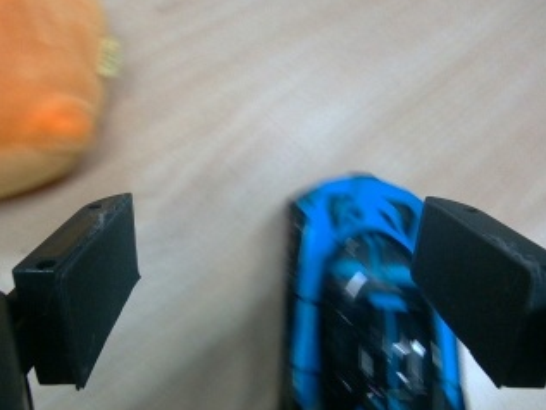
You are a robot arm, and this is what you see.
- How far off is the spot at pixel (233, 112) from whoever took this picture?
Options: 9.8 centimetres | 14.1 centimetres | 20.3 centimetres | 6.8 centimetres
- 20.3 centimetres
- How far does the camera sit from the car at (357, 309)?
Options: 13.9 centimetres | 3.8 centimetres | 7.2 centimetres
- 13.9 centimetres
- hey which is further back, the spot at pixel (390, 109) or the spot at pixel (340, 354)
Options: the spot at pixel (340, 354) | the spot at pixel (390, 109)
- the spot at pixel (390, 109)
- Depth estimate for the spot at pixel (431, 321), please.
Options: 23.0 centimetres | 13.7 centimetres | 38.8 centimetres | 8.1 centimetres
- 13.7 centimetres
